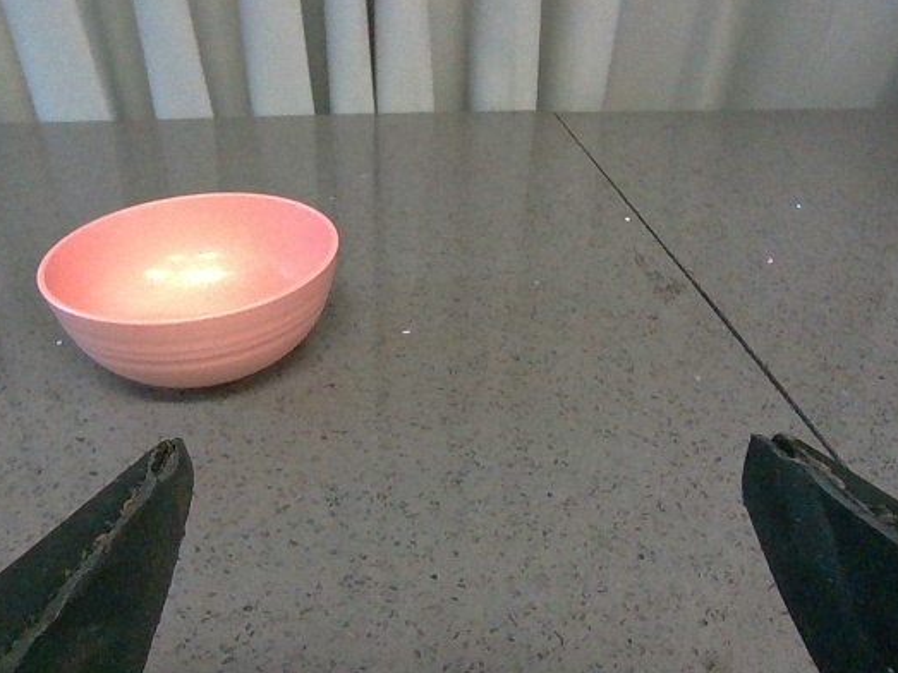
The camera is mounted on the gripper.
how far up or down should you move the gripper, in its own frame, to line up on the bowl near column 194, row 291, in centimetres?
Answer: Shift 11.5 centimetres down.
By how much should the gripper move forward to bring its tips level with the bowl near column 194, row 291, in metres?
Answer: Approximately 0.253 metres.
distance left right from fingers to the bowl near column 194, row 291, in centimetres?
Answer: Close to 11.8 centimetres left.
